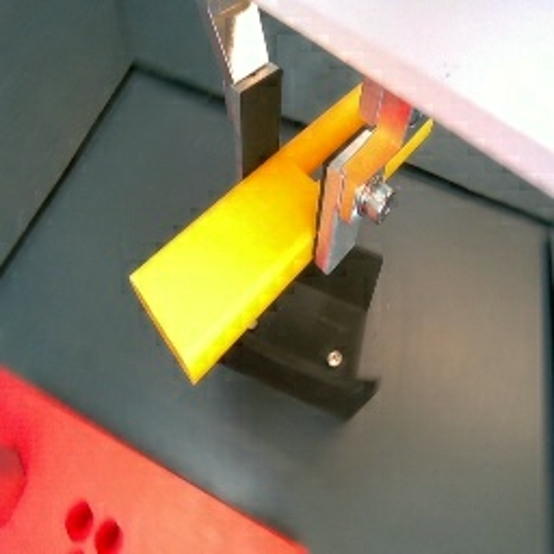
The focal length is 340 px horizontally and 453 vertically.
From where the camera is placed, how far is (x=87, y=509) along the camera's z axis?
21.0cm

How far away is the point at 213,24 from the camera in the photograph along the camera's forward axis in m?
0.127

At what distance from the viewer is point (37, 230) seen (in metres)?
0.329

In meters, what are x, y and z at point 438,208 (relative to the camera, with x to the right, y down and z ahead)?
(0.181, -0.057, 0.363)

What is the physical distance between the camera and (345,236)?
137mm

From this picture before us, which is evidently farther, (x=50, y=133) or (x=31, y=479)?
(x=50, y=133)

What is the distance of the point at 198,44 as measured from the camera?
15.36 inches

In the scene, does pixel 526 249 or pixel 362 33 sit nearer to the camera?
pixel 362 33

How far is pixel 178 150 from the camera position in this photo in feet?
1.229

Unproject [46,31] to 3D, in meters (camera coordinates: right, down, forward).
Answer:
(-0.227, -0.188, 0.340)

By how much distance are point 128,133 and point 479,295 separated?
0.391 m

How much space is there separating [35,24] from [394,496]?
1.515ft

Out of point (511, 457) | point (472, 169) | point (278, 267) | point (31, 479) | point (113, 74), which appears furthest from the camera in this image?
point (113, 74)

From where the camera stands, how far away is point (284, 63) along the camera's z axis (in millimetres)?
376

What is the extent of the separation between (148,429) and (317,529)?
14.2 centimetres

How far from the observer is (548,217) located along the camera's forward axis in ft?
1.176

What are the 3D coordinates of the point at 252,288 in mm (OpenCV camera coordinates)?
(-7, 3, 129)

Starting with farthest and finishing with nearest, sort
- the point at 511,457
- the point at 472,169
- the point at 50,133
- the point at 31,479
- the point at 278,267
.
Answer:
the point at 472,169 → the point at 50,133 → the point at 511,457 → the point at 31,479 → the point at 278,267

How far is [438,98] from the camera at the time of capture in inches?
2.52

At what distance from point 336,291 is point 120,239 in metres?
0.212

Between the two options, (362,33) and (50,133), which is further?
(50,133)

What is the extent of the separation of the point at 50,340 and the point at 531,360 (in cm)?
42.8

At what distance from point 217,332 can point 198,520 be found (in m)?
0.128
